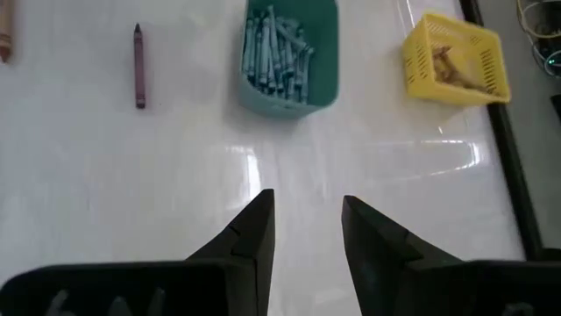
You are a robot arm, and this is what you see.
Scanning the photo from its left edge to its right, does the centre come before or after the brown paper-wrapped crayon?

after

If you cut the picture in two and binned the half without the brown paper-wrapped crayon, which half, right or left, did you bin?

right

